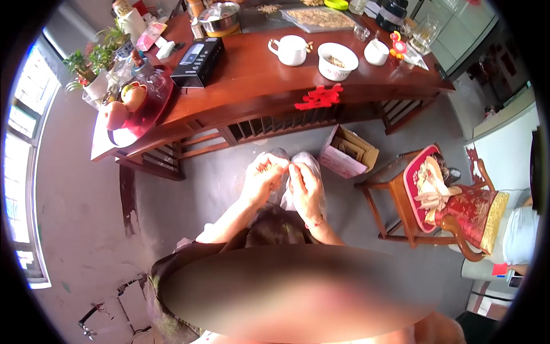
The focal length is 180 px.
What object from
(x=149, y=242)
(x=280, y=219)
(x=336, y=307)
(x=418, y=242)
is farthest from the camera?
(x=149, y=242)

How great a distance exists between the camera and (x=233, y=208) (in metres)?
0.368

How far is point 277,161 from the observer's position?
36.8 cm

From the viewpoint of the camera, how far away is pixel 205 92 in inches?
17.34

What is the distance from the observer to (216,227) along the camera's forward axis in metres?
0.375

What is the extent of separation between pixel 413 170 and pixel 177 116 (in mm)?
1016

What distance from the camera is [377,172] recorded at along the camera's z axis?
1106 millimetres

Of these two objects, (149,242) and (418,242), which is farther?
(149,242)

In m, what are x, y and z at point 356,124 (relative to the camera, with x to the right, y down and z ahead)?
(0.623, -0.350, 1.226)

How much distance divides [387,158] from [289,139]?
2.539 feet

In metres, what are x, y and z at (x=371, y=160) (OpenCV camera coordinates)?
(0.521, -0.049, 0.860)

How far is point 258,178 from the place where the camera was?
358 mm

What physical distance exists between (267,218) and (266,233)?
4.8 centimetres

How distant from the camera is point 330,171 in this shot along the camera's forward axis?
47.55 inches

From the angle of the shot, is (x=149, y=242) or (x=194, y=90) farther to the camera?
(x=149, y=242)

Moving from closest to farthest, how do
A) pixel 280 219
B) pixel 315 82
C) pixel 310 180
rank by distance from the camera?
pixel 310 180, pixel 280 219, pixel 315 82

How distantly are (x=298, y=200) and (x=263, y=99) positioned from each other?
38.4cm

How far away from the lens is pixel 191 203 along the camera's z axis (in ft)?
3.518

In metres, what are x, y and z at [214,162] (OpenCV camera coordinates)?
(-0.412, -0.050, 1.140)

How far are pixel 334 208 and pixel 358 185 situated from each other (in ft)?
0.735

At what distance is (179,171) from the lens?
111.7 cm

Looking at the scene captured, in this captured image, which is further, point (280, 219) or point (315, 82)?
point (315, 82)

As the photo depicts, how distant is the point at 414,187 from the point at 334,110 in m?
0.656
